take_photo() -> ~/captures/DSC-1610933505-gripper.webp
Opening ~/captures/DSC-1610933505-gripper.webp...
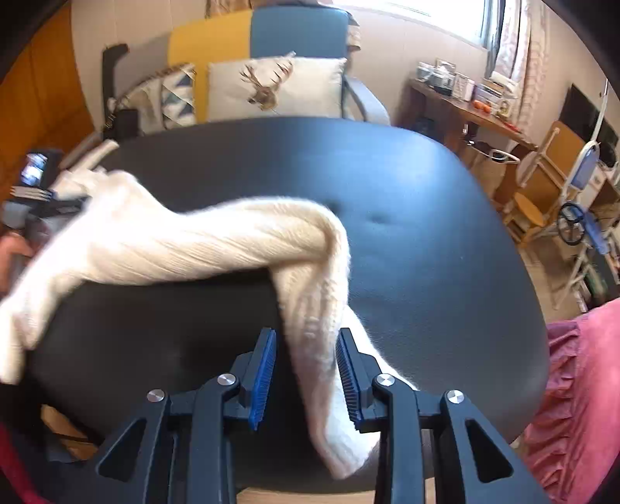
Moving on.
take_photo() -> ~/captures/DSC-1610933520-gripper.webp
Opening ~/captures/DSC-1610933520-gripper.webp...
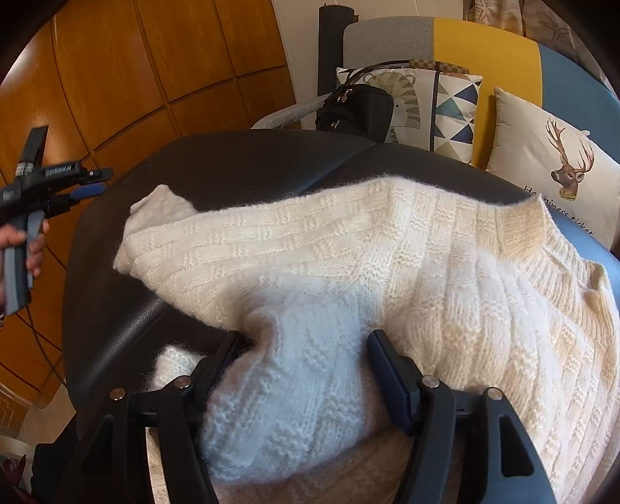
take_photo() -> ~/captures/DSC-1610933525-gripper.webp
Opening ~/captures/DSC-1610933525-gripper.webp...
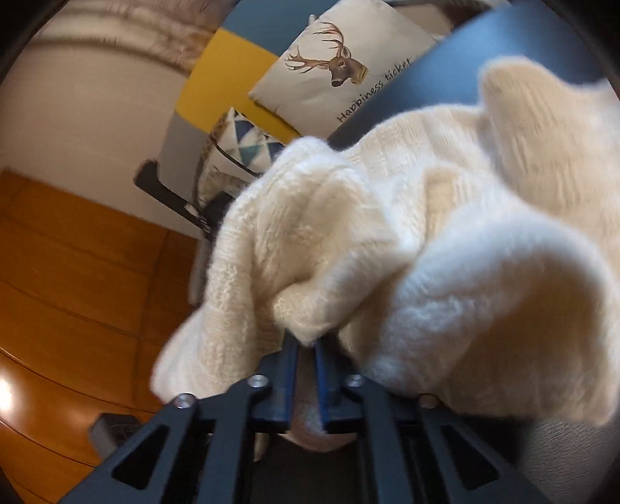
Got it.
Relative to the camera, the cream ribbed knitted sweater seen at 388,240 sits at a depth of eighty-eight millimetres.
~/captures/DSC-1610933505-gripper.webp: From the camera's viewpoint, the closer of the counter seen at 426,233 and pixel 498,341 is pixel 498,341.
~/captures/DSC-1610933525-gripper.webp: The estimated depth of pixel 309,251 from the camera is one hundred nine millimetres.
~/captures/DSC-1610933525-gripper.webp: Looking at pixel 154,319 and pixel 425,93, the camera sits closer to pixel 425,93.
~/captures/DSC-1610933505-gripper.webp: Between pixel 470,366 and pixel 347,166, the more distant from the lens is pixel 347,166.
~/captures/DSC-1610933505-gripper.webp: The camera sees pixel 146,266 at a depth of one hundred sixty-six millimetres.
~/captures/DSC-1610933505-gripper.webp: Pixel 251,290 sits one hundred ninety-four millimetres from the camera.
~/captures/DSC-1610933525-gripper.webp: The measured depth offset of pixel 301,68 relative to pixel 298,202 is three hundred sixty-three millimetres.
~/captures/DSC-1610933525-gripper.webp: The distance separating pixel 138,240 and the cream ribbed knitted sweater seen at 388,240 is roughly one thousand six hundred twenty-three millimetres.
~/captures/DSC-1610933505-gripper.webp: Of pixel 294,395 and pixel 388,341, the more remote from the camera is pixel 388,341.
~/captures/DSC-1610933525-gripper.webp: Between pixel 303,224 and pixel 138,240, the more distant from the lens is pixel 138,240.
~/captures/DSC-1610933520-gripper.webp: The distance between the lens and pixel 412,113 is five hundred thirty-nine millimetres.
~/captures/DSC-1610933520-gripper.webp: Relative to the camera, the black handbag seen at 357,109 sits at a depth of five hundred sixty millimetres.
